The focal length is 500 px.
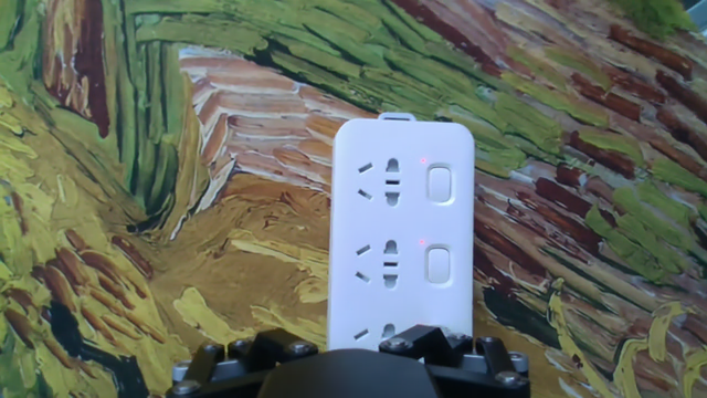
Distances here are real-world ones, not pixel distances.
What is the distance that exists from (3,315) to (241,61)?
18.2 centimetres

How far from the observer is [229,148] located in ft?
0.902

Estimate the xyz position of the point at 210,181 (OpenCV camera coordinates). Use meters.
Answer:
(-0.080, -0.007, 0.273)

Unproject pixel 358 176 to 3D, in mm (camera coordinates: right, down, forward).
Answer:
(1, -9, 253)

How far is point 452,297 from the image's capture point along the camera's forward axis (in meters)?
0.254

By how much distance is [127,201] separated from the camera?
0.879 ft

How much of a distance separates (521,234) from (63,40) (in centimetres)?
27.5

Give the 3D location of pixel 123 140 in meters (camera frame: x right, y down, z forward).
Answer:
(-0.125, -0.029, 0.269)

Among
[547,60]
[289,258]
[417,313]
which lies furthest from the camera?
[547,60]

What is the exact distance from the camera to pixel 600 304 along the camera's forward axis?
0.293m

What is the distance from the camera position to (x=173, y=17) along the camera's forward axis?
275mm

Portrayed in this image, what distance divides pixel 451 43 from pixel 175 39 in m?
0.155

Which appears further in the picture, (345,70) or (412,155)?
(345,70)

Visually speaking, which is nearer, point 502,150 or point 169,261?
point 169,261

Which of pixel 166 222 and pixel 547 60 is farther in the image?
pixel 547 60

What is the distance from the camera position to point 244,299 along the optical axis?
0.272 meters

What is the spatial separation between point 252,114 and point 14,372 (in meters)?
0.181

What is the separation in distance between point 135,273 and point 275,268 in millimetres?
74

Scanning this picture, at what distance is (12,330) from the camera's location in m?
0.258

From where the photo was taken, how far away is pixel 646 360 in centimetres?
29.5

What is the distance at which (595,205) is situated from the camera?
0.295 m

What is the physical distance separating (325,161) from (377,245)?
0.196 feet

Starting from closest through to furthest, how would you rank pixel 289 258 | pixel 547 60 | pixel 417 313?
pixel 417 313, pixel 289 258, pixel 547 60
